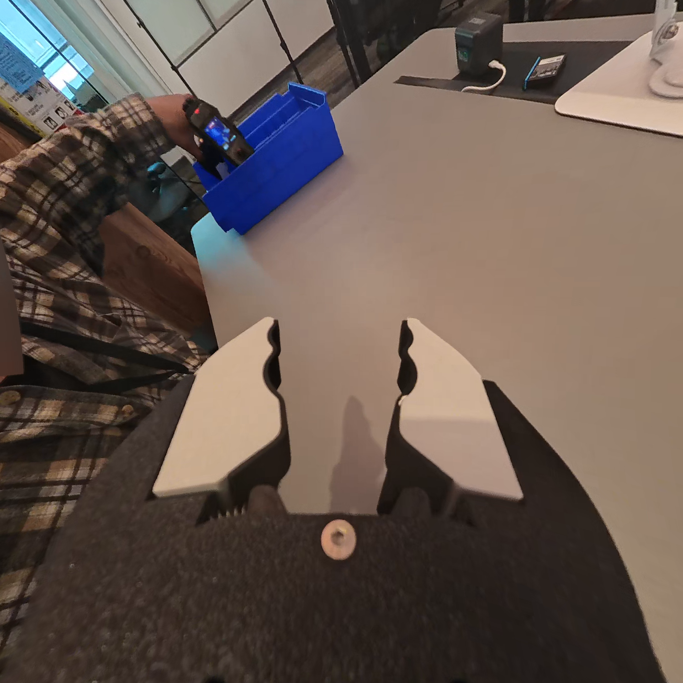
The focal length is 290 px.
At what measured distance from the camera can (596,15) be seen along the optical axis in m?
1.631

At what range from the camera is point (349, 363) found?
12.87 inches

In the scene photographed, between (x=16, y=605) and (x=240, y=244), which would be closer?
(x=16, y=605)

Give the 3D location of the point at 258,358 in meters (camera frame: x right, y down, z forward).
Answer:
(-0.029, 0.006, 0.099)

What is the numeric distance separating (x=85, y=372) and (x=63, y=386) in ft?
0.086

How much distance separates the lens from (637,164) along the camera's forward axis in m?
0.289

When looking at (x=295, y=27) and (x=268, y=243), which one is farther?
(x=295, y=27)

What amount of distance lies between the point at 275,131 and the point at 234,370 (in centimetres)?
75.7

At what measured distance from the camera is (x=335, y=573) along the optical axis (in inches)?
1.78

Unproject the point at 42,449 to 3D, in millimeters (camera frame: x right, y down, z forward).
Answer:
(-274, 99, 262)

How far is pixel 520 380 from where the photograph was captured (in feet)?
0.795

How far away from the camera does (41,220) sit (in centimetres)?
40.4

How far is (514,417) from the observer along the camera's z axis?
0.078m

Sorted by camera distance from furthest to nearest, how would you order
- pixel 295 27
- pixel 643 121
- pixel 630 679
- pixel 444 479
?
1. pixel 295 27
2. pixel 643 121
3. pixel 444 479
4. pixel 630 679

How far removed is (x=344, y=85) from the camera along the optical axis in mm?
2885

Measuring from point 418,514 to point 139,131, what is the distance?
2.225 ft

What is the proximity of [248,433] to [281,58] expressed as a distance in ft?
18.308
